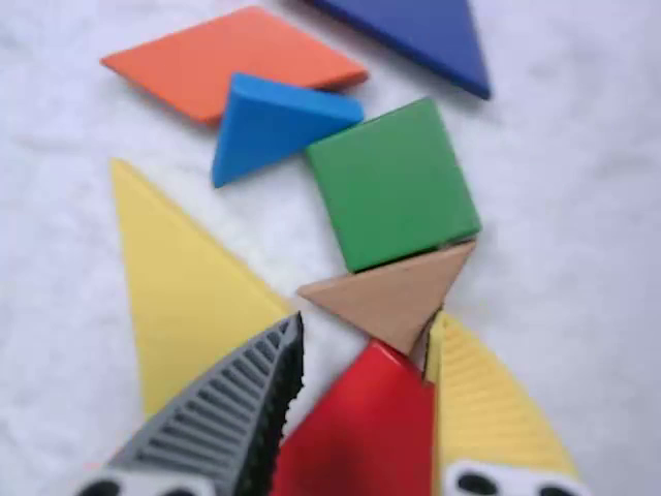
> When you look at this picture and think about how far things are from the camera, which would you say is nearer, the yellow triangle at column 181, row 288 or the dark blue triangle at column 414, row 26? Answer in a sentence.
For the yellow triangle at column 181, row 288 versus the dark blue triangle at column 414, row 26, closer to the camera is the dark blue triangle.
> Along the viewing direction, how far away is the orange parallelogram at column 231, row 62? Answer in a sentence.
The camera is separated from the orange parallelogram at column 231, row 62 by 129 mm.
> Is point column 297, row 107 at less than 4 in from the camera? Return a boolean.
false
